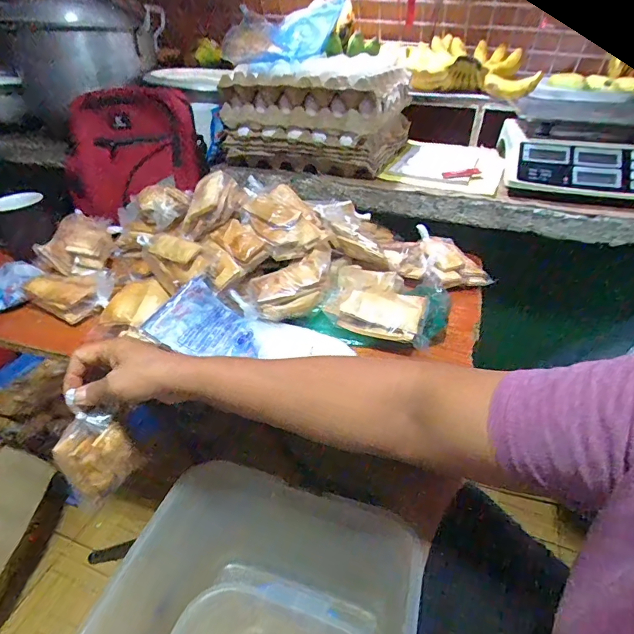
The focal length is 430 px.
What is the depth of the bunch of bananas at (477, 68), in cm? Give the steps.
Endpoints: (404, 58), (543, 73)
Actual size: about 29.0 cm
Size in the image = sqrt((543 - 404)^2 + (73 - 58)^2) = 140 px
Depth = focal length * actual size / size in the image = 430 * 29.0 / 140 = 89.1 cm
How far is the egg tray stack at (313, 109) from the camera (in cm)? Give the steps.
Endpoints: (220, 118), (407, 119)
Actual size: about 35.9 cm
Size in the image = sqrt((407 - 220)^2 + (119 - 118)^2) = 187 px
Depth = focal length * actual size / size in the image = 430 * 35.9 / 187 = 82.6 cm
